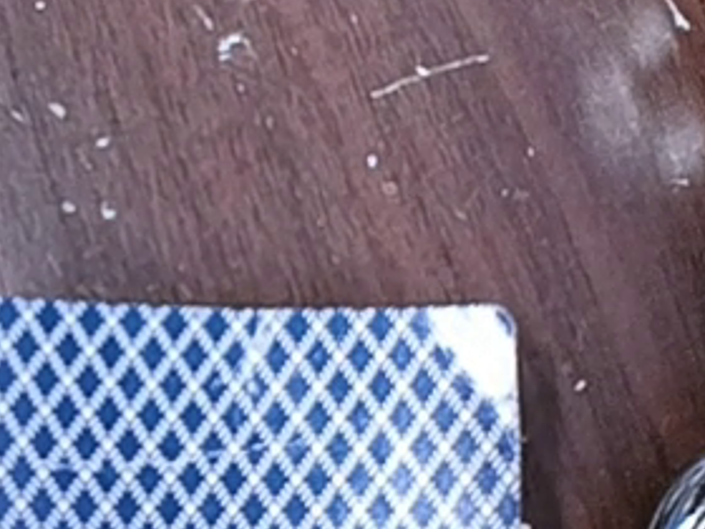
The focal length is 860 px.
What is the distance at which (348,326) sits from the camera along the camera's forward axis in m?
0.085

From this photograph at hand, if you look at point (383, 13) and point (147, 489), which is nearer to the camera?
point (147, 489)

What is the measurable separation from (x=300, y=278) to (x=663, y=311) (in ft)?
0.166

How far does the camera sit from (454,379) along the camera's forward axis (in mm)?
86

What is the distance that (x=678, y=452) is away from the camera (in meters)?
0.110

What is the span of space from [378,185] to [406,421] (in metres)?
0.037

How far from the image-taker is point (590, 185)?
11.6 cm

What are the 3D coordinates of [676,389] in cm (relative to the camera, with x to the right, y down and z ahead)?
(4.5, 1.6, 11.2)

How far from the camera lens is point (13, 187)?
101 millimetres

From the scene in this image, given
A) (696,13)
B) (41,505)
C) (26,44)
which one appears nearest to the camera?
(41,505)

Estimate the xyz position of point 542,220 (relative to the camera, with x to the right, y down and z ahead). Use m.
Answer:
(0.026, -0.006, 0.113)

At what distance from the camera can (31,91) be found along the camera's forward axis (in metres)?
0.104

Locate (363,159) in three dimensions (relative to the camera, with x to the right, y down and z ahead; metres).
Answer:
(0.002, -0.013, 0.110)

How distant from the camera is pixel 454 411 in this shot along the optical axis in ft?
0.278

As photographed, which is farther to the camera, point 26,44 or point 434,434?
point 26,44

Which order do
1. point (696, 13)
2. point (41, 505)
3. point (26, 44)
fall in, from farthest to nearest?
point (696, 13)
point (26, 44)
point (41, 505)

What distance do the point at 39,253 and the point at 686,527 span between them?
86 millimetres

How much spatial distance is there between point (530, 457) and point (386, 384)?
32mm

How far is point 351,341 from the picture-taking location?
0.278 ft

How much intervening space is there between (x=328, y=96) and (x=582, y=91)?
3.7 cm

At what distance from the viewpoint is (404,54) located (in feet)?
0.377

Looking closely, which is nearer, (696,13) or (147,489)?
(147,489)

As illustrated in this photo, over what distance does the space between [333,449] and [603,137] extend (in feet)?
0.207
